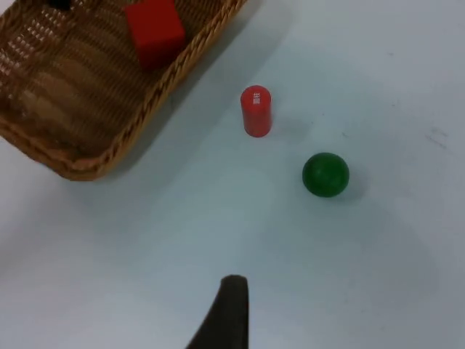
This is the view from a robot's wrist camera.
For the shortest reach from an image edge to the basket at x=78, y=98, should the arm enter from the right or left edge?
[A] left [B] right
[A] left
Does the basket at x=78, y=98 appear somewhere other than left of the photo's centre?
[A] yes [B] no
[B] no
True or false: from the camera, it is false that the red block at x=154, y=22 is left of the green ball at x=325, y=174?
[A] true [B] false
[B] false
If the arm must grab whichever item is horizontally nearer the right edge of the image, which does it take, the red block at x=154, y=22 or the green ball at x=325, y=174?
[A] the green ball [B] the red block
[A] the green ball
